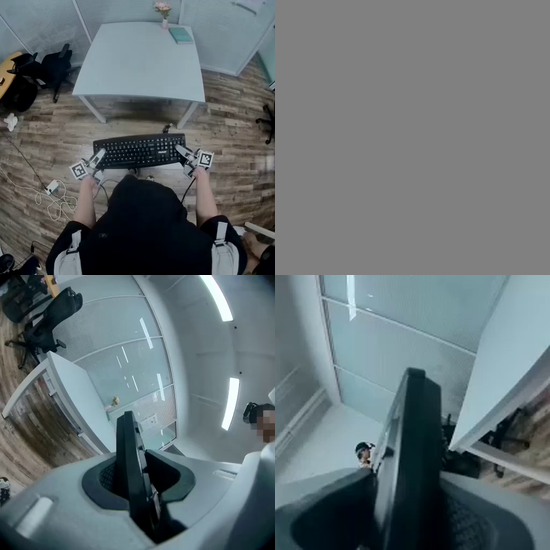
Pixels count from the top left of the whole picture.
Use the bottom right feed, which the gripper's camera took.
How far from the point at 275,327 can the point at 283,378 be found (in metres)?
1.029

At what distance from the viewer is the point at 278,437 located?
279.9cm

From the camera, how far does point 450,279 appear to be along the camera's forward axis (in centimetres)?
115.6

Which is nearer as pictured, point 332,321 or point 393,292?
point 393,292

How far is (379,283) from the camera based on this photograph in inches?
53.74

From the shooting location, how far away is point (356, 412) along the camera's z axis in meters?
3.604

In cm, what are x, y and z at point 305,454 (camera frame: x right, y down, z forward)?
(-191.6, 81.6, 324.1)

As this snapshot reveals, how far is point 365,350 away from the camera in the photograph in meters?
2.112

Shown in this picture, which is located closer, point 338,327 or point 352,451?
point 338,327

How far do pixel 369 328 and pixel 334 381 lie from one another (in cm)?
147.3

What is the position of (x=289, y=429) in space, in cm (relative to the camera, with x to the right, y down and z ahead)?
(-201.6, 35.2, 288.8)

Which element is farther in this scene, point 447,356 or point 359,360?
point 359,360

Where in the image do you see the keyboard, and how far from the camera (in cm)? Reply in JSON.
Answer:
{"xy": [402, 495], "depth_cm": 8.0}

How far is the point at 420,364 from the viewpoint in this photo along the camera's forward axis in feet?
6.448

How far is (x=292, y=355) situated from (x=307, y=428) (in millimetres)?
1387

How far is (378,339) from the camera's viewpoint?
6.278 ft

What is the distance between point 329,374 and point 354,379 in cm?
50.8

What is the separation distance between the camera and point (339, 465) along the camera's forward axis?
318.6 cm
